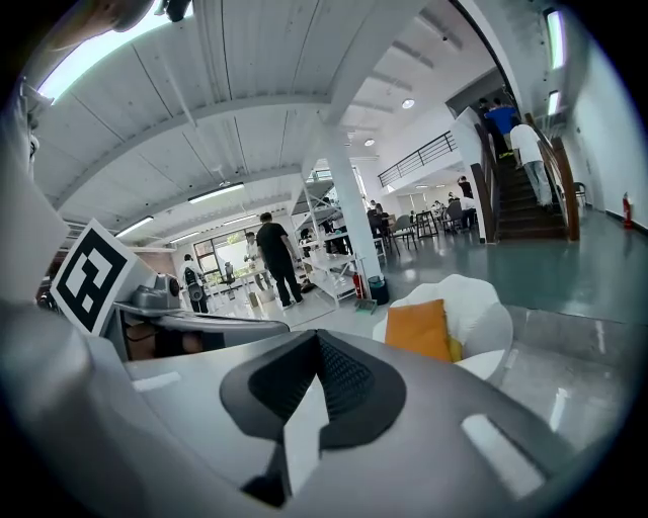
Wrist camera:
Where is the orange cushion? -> The orange cushion is on the white chair.
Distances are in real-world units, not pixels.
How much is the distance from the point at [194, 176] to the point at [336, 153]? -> It comes to 2.62 meters.
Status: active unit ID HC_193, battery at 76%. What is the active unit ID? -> The active unit ID is HC_193.
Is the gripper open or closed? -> I can't tell for sure from this view whether the gripper is open or closed.
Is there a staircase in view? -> Yes, there is.
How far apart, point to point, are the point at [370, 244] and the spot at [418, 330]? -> I'd say 1.44 meters.
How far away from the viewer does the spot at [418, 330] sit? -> It's about 0.72 meters away.
